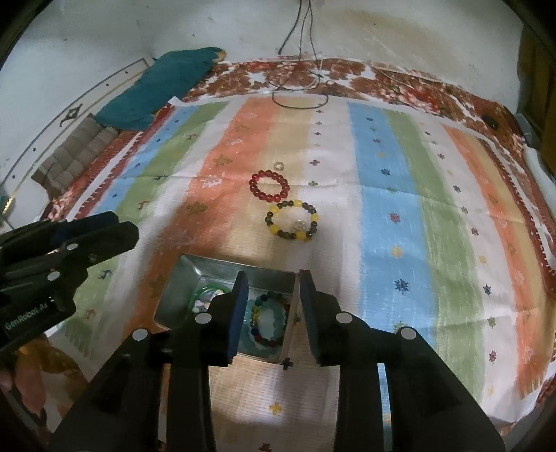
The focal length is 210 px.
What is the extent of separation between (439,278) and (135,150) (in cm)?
79.0

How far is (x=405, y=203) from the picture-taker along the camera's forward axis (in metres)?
0.32

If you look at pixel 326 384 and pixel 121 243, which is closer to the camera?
pixel 121 243

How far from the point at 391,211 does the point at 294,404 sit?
0.31 meters

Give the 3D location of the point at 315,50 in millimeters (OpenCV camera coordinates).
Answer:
(169, -796, 706)

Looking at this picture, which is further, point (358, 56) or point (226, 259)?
point (358, 56)

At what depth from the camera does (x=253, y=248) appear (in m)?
0.30

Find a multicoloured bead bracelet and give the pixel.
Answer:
(268,322)

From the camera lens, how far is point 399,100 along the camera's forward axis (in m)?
0.58

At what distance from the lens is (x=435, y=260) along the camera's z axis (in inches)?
10.26

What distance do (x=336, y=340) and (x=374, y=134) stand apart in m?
0.52

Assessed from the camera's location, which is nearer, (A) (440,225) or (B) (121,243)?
(B) (121,243)

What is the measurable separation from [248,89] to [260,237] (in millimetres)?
638

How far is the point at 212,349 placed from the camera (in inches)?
2.51

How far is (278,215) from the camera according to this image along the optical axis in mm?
334

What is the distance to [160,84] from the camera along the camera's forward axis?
0.63 metres

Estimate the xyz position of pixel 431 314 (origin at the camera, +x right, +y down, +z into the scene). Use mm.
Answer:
(207, 117, 214)

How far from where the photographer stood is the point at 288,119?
0.51 m
